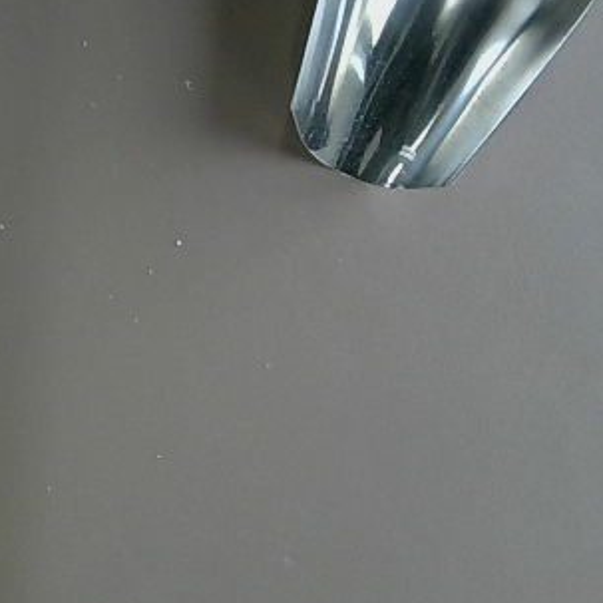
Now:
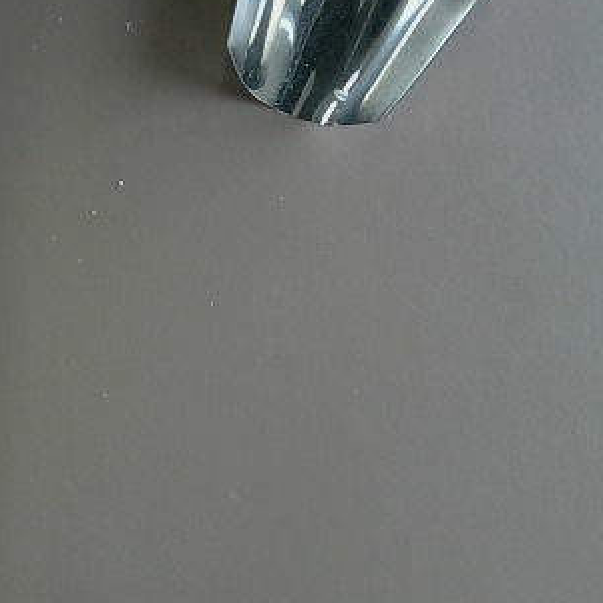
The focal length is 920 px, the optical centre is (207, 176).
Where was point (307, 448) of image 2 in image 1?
[364, 512]
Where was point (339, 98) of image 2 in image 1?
[405, 159]
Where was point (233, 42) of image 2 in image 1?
[297, 104]
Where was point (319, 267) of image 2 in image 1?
[378, 329]
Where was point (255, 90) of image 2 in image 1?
[316, 151]
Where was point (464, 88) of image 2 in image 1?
[527, 149]
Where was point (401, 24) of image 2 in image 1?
[468, 86]
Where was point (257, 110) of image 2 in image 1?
[318, 171]
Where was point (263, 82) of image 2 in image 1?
[325, 143]
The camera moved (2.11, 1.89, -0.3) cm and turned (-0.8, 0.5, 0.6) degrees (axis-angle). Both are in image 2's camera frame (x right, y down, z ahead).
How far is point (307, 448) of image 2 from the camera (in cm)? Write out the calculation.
Match in image 1: (364, 512)
Lens distortion: small
Without the rotation = (364, 512) rotated by (0.8, -0.5, -0.6) degrees = (358, 495)
Disparity in x = 358 - 307 = 51 px
Pixels from centre = 358 - 207 = 151 px
Depth = (focal length * move right - pixels from centre * move ahead) / disparity = (920 * 2.11 - 151 * (-0.3)) / 51 = (1941.2 - (-45.3)) / 51 = 1986.5 / 51 = 39.0 cm
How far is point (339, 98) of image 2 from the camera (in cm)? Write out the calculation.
Match in image 1: (405, 159)
Lens distortion: small
Without the rotation = (405, 159) rotated by (0.8, -0.5, -0.6) degrees = (396, 144)
Disparity in x = 396 - 339 = 57 px
Pixels from centre = 396 - 207 = 189 px
Depth = (focal length * move right - pixels from centre * move ahead) / disparity = (920 * 2.11 - 189 * (-0.3)) / 57 = (1941.2 - (-56.7)) / 57 = 1997.9 / 57 = 35.1 cm
